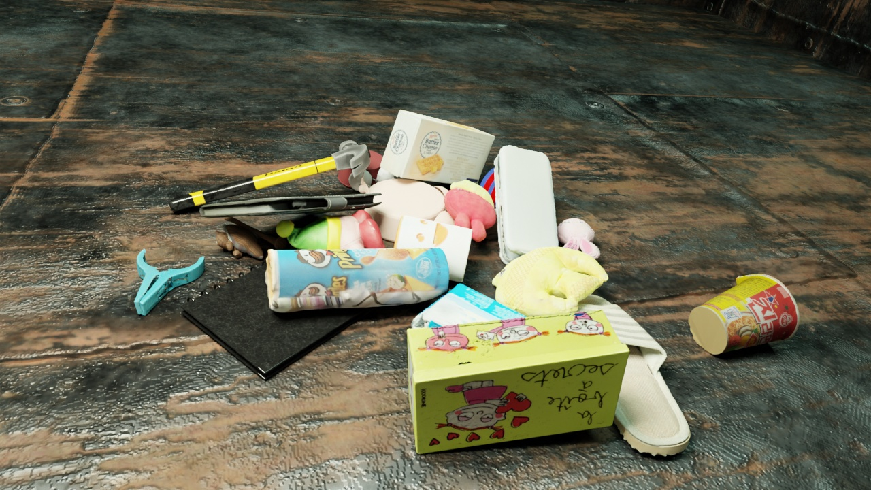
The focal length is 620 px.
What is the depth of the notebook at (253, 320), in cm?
82.9
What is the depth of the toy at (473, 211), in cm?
98.8
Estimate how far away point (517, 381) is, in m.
0.624
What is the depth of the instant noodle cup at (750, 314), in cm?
86.3
